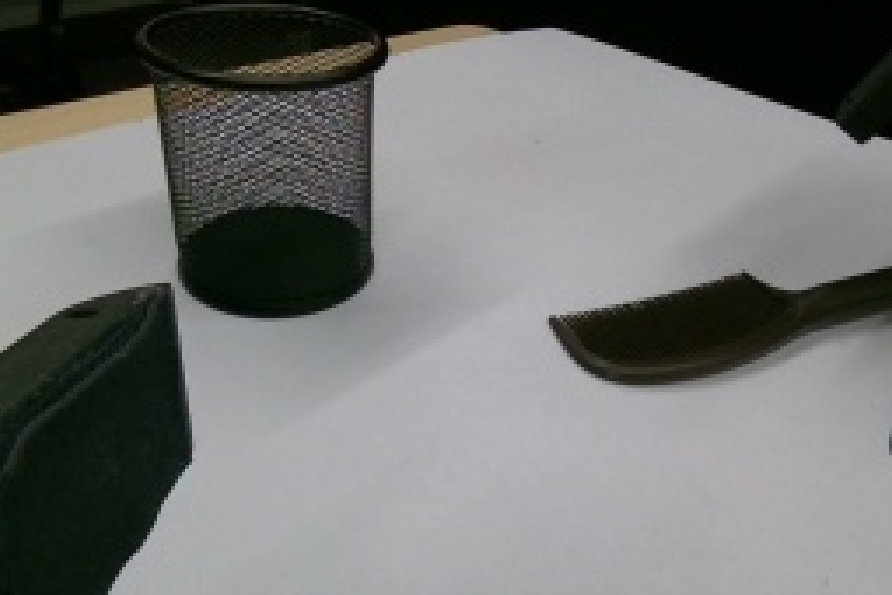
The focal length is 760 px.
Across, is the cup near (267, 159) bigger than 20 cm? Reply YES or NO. NO
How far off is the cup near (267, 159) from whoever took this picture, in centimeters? 26.5 cm
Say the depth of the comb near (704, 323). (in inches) 12.6 in
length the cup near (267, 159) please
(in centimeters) 12.8 cm
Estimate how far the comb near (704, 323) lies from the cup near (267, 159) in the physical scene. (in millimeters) 186 mm
